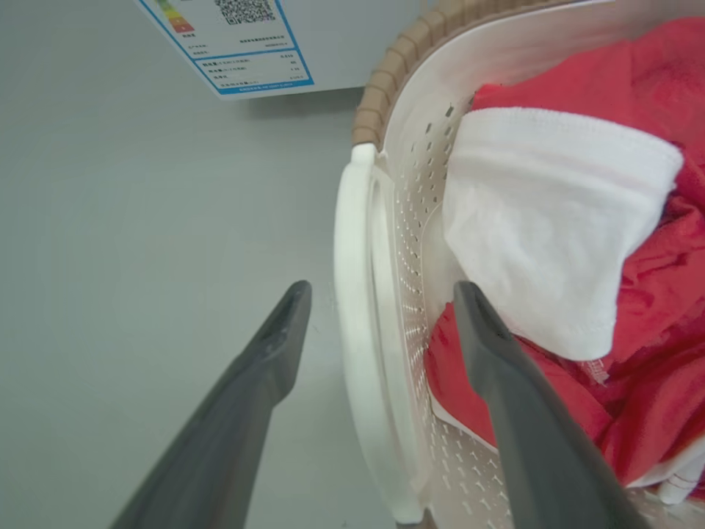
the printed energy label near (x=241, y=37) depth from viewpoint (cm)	24.5
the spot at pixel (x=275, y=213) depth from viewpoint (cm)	32.3
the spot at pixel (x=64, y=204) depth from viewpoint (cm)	35.4
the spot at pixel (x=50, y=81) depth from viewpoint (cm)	38.6
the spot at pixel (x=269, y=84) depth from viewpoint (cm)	29.4
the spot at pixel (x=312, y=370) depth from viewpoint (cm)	28.8
